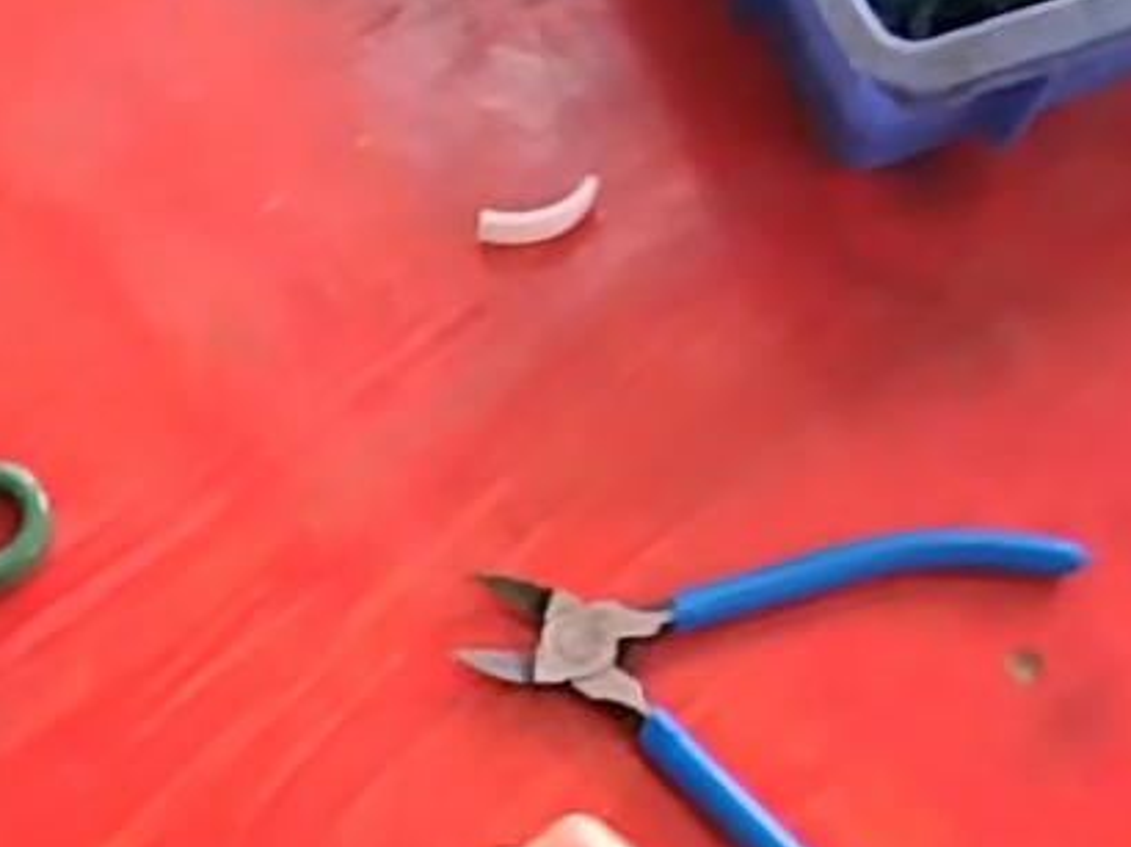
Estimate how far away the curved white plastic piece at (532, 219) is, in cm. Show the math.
Endpoints: (474, 237), (599, 195)
Physical span ≈ 3.7 cm
Apparent span = sqrt((599 - 474)^2 + (237 - 195)^2) = 132 px
Focal length ≈ 1830 px
Distance from the camera = focal length * physical span / apparent span = 1830 * 3.7 / 132 = 51.3 cm
